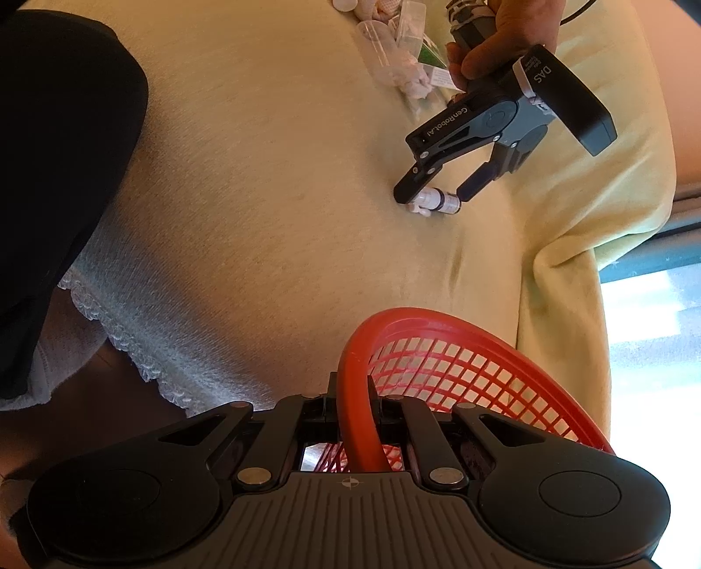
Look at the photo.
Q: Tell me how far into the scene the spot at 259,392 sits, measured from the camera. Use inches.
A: About 7.6 in from the camera.
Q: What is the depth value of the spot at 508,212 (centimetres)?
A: That's 58.2 cm.
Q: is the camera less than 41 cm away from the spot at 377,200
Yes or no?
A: yes
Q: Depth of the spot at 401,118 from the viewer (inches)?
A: It's 12.5 in away.
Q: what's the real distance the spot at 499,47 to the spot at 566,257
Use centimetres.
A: ~55.2 cm
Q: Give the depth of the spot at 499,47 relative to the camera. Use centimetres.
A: Looks like 17.2 cm.
